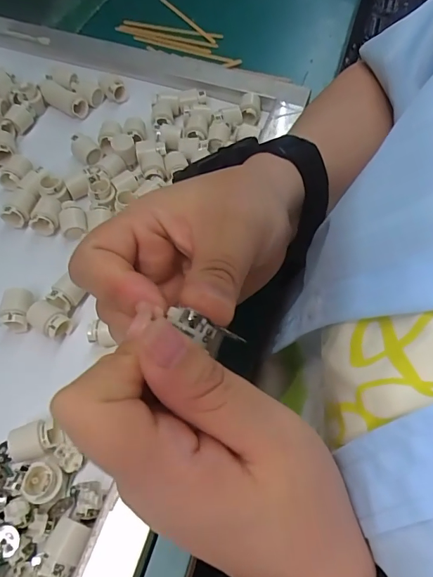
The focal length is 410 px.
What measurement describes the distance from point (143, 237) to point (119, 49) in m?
0.348

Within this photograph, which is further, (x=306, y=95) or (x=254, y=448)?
(x=306, y=95)

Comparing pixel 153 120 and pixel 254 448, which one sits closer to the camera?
pixel 254 448

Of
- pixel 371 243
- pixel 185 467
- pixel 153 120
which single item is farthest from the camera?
pixel 153 120

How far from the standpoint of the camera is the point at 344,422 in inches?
6.48

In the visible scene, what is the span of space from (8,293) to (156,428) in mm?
214

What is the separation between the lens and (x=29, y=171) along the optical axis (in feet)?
1.140

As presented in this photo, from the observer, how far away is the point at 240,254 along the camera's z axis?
0.530 ft

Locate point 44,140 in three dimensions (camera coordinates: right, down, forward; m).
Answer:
(-0.166, -0.143, 0.396)

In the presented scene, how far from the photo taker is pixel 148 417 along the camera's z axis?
0.120m

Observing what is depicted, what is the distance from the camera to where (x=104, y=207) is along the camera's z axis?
327mm

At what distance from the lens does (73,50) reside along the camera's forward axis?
1.405 feet

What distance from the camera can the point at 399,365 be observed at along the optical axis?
153mm

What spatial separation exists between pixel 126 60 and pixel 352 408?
41.0 centimetres

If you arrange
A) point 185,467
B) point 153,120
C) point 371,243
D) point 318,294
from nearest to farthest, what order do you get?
point 185,467 < point 371,243 < point 318,294 < point 153,120

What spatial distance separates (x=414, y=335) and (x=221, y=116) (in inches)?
11.60

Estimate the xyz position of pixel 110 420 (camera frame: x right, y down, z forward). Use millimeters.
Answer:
(-29, 37, 113)

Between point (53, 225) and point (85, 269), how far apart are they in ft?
0.629

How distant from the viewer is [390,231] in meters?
0.179

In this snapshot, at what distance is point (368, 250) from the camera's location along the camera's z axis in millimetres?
186

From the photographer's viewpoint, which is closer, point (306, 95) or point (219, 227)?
point (219, 227)

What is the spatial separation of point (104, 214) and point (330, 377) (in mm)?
224

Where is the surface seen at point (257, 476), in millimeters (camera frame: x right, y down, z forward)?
(12, 56, 121)
